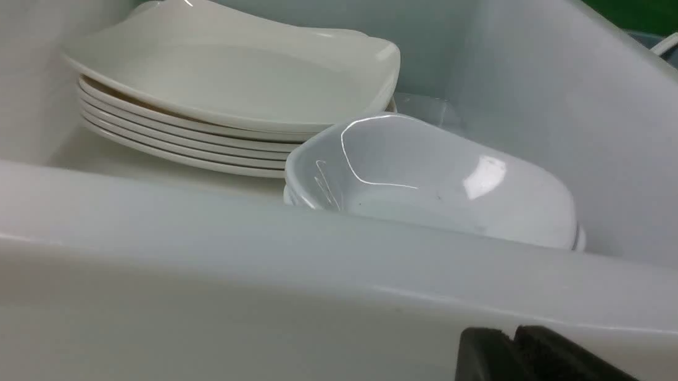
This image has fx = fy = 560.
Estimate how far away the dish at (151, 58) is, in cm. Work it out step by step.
Actual size ≈ 24.2 cm
Edge pixels: (91, 34), (387, 102)
Size in the image = √((387 − 91)² + (102 − 34)²) = 304 px
Distance from the camera = focal length × actual size ÷ size in the image = 560 × 24.2 ÷ 304 = 44.6 cm
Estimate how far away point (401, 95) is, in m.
0.595
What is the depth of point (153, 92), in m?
0.412
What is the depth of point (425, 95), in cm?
60.0
